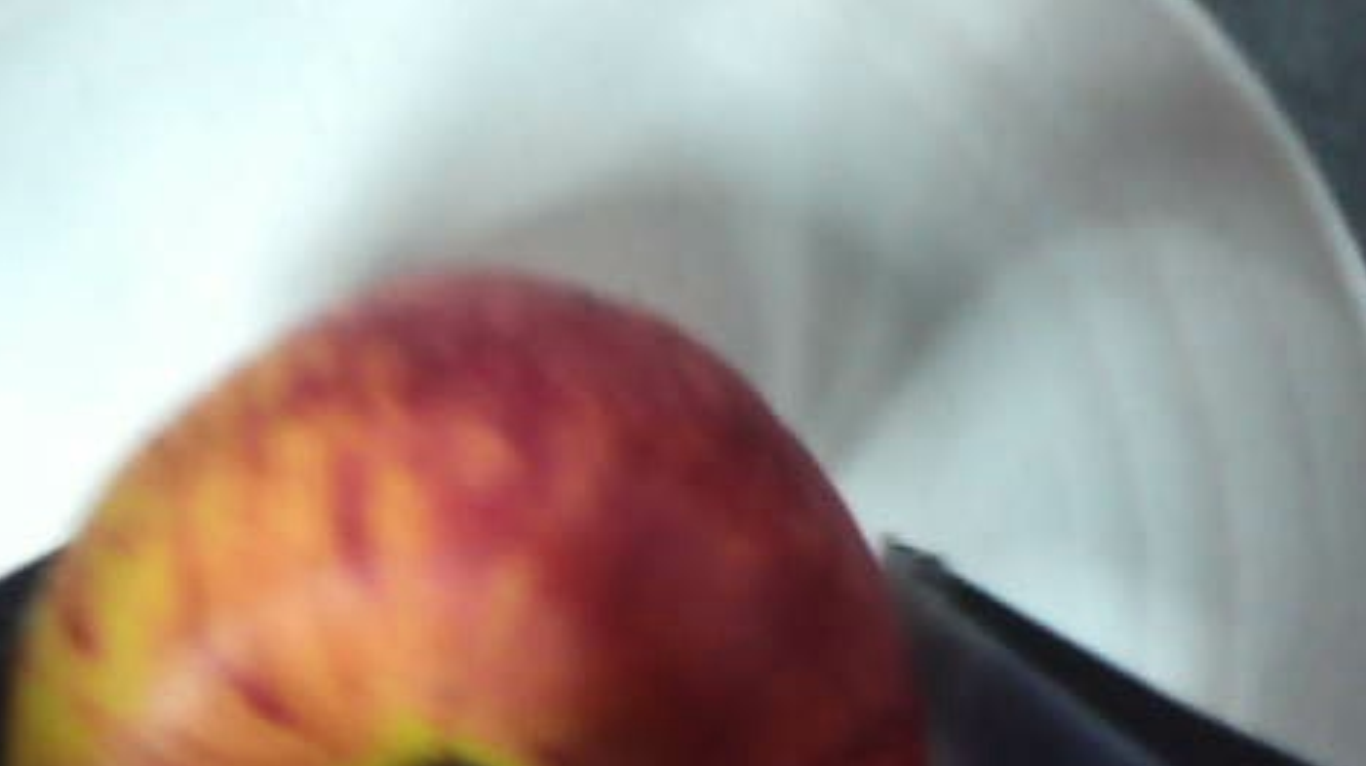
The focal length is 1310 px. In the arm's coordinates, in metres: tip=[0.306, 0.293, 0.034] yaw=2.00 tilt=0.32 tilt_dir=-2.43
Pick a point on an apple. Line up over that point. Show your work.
Apple: at (466, 644)
Where the gripper would land: (513, 572)
Offset right in the picture ≈ 0.002 m
Offset up in the picture ≈ 0.008 m, ignoring height (the point only appears below the landing spot because of the viewpoint)
Picture right, in the arm's axes = (cos(yaw), sin(yaw)) = (cos(2.00), sin(2.00)) = (-0.416, 0.909)
Picture up, in the arm's axes = (-sin(yaw), cos(yaw)) = (-0.909, -0.416)
Move = offset right * picture right + offset up * picture up = 0.002 * (-0.416, 0.909) + 0.008 * (-0.909, -0.416) = (-0.008, -0.002) m
Target = tip + move = (0.306, 0.293) + (-0.008, -0.002) = (0.298, 0.291) m
Length of the move = sqrt((-0.008)^2 + (-0.002)^2) = 0.008 m
Lined up already (within 0.02 m)? 0.008 < 0.02, so yes
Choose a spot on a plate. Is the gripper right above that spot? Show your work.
Plate: at (144, 59)
Where the gripper would land: (513, 572)
Offset right in the picture ≈ -0.040 m
Offset up in the picture ≈ 0.052 m
Picture right, in the arm's axes = (cos(yaw), sin(yaw)) = (cos(2.00), sin(2.00)) = (-0.416, 0.909)
Picture up, in the arm's axes = (-sin(yaw), cos(yaw)) = (-0.909, -0.416)
Move = offset right * picture right + offset up * picture up = -0.040 * (-0.416, 0.909) + 0.052 * (-0.909, -0.416) = (-0.031, -0.058) m
Target = tip + move = (0.306, 0.293) + (-0.031, -0.058) = (0.275, 0.235) m
Length of the move = sqrt((-0.031)^2 + (-0.058)^2) = 0.066 m
Lined up (within 0.02 m)? 0.066 >= 0.02, so no
